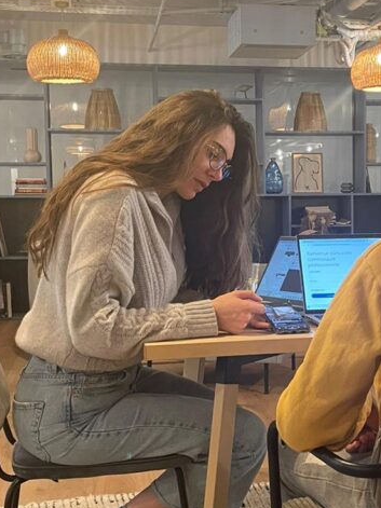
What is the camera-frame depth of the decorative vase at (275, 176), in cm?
791.0
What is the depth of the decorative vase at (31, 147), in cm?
764.8
